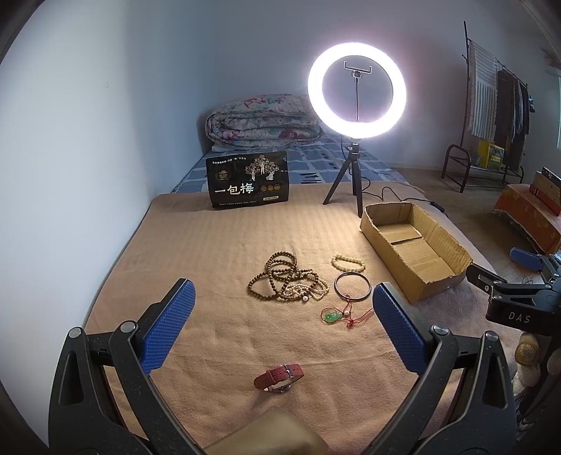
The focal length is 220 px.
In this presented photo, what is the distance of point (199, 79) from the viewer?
105.3 cm

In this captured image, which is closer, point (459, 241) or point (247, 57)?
point (459, 241)

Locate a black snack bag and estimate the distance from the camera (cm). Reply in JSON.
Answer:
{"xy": [247, 180], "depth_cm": 61.0}

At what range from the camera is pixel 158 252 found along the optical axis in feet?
1.516

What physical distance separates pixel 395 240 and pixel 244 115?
1.059 m

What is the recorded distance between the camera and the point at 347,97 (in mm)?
466

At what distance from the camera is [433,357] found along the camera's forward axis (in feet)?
0.158

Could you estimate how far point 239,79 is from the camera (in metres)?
1.359

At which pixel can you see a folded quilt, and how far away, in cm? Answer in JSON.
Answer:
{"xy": [259, 120], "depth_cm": 117.1}

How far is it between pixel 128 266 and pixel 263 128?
105.4cm

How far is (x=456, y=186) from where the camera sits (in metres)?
1.549

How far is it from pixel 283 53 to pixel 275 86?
11.08 inches

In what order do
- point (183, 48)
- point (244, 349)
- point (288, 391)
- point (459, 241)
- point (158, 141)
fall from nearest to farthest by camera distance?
1. point (288, 391)
2. point (244, 349)
3. point (459, 241)
4. point (158, 141)
5. point (183, 48)

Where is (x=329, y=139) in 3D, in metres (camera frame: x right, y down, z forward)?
(0.345, -0.586, 1.456)

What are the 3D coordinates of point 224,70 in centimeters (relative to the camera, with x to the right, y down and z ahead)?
(-43.6, -115.0, 132.1)

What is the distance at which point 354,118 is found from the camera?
49.3 centimetres

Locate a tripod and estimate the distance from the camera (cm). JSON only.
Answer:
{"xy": [356, 94], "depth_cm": 44.7}

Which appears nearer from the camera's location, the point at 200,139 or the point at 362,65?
the point at 362,65

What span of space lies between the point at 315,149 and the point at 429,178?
4.245 feet

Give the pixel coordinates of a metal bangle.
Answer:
[352, 285]

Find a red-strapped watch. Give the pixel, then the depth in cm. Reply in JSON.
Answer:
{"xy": [278, 377], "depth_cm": 20.4}

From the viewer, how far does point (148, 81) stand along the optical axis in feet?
1.777

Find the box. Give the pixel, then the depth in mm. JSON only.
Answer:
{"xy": [441, 241], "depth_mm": 407}
